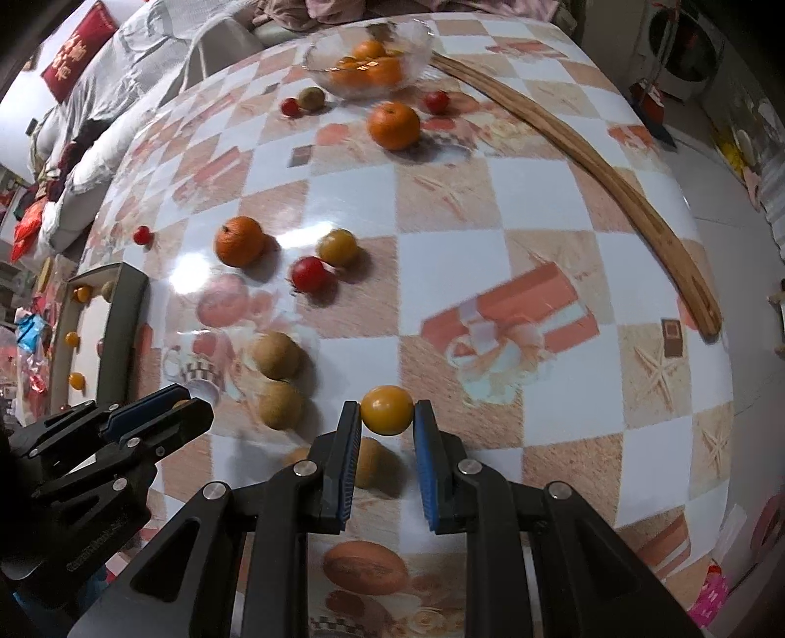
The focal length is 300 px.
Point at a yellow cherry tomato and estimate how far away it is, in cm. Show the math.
Location: (388, 406)
Opposite edges: (360, 410), (413, 410)
Apparent span = 413 - 360 = 53 px
Real span ≈ 2.1 cm
Depth = focal length × real span / apparent span = 300 × 2.1 / 53 = 11.9 cm
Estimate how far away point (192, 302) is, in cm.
20.3
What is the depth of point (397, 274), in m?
0.17
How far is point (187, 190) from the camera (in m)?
0.24
